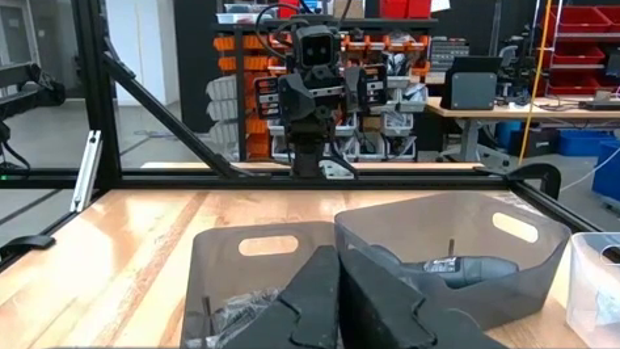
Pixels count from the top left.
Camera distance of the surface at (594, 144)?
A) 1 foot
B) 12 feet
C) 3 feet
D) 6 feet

B)

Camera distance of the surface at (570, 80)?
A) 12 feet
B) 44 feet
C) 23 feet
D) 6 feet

A)

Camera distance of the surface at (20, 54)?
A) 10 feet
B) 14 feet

B)

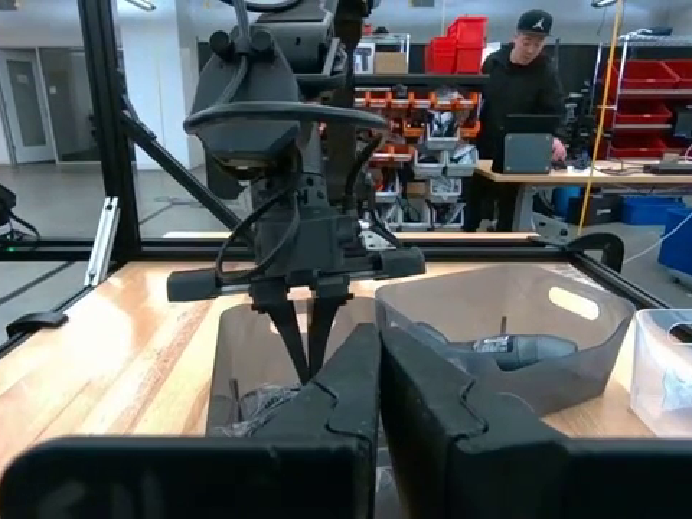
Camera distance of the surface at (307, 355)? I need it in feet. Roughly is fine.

1 foot

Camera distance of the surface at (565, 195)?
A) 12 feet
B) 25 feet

A)

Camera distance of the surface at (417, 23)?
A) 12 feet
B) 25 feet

A)

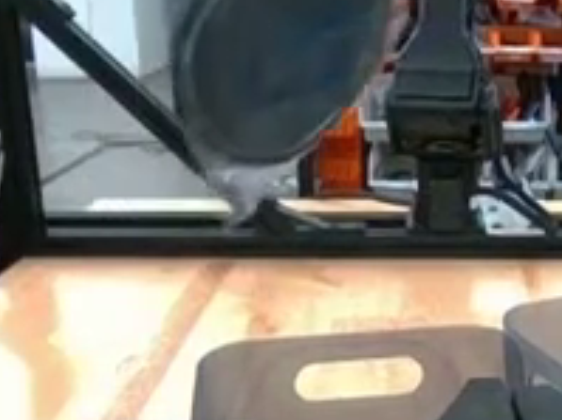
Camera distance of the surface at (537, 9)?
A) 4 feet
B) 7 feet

B)

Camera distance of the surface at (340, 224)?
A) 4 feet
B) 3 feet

B)

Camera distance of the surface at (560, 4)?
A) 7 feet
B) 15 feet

A)

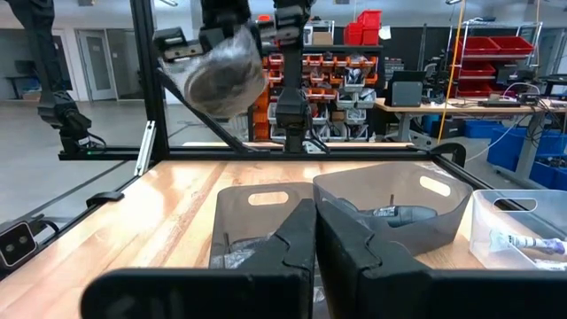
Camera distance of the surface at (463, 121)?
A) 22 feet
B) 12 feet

B)

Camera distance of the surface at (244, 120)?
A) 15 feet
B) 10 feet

B)

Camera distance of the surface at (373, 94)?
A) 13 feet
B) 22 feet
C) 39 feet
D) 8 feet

D)

